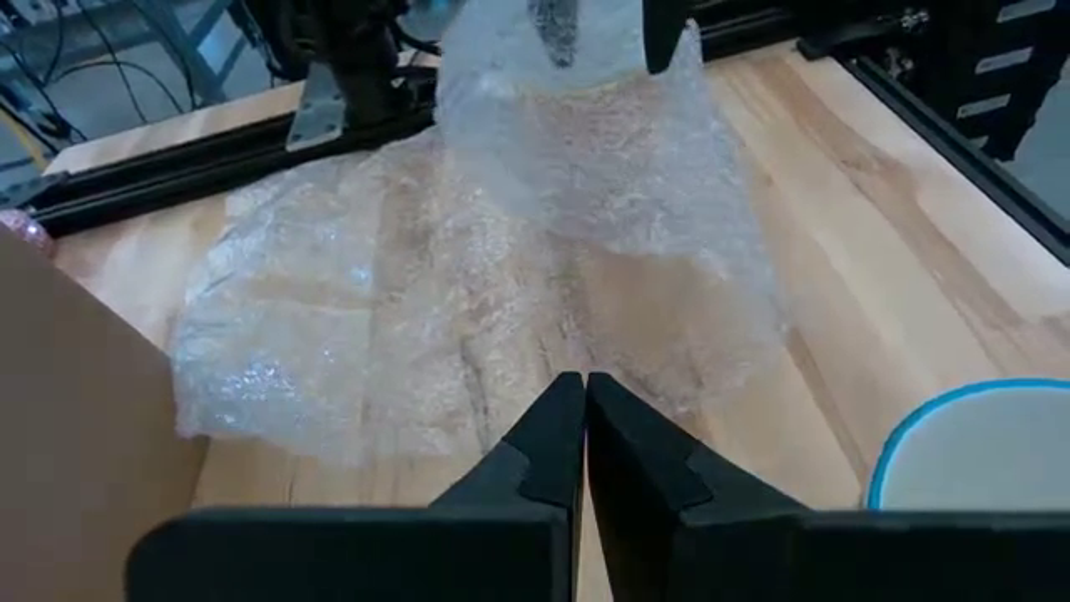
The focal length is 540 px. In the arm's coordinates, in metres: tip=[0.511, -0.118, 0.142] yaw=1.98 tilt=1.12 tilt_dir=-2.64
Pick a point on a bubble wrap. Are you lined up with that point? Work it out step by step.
Bubble wrap: pixel (510, 251)
Going straight down, the gripper lands: below the picture
Offset right in the picture ≈ -0.057 m
Offset up in the picture ≈ 0.211 m
Picture right, in the arm's axes = (cos(yaw), sin(yaw)) = (cos(1.98), sin(1.98)) = (-0.398, 0.917)
Picture up, in the arm's axes = (-sin(yaw), cos(yaw)) = (-0.917, -0.398)
Move = offset right × picture right + offset up × picture up = -0.057 × (-0.398, 0.917) + 0.211 × (-0.917, -0.398) = (-0.171, -0.136) m
Target = tip + move = (0.511, -0.118) + (-0.171, -0.136) = (0.340, -0.254) m
Length of the move = √((-0.171)² + (-0.136)²) = 0.218 m
Lined up (within 0.02 m)? 0.218 ≥ 0.02, so no
